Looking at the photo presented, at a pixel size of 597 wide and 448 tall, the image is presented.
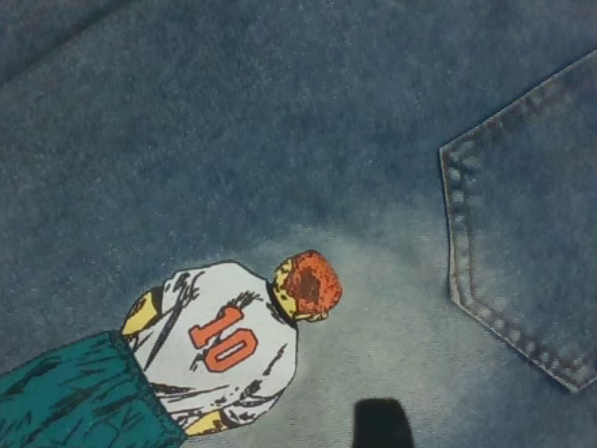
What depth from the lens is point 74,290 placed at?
0.293 m

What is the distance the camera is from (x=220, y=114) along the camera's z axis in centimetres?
30.5

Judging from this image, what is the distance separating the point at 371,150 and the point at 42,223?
0.405ft

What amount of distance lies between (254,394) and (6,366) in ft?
0.286

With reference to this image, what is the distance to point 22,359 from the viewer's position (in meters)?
0.288

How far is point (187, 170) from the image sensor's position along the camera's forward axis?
0.990 feet

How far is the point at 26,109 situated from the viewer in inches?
11.61

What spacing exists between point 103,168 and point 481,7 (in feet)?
0.514

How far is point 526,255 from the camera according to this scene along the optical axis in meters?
0.315

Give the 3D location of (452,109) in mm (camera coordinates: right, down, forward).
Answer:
(59, -44, 323)

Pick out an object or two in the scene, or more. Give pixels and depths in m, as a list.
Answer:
- printed leg (120, 396): 0.287 m

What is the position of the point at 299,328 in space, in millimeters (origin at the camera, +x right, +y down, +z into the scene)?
(1, 38, 302)

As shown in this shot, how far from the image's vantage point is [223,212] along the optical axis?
30.2 cm

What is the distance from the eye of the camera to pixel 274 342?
0.298 meters

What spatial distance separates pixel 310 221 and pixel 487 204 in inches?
2.69
